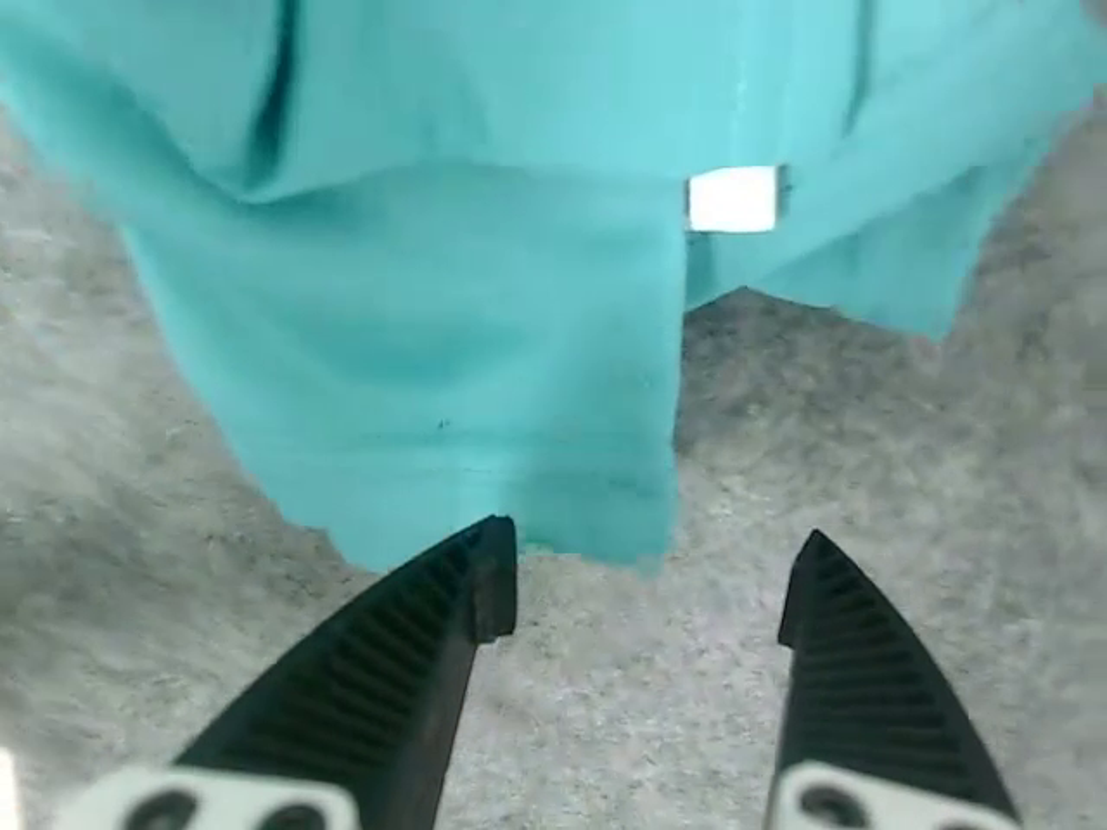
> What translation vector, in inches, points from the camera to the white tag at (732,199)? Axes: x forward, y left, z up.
4.8, -1.0, 1.3
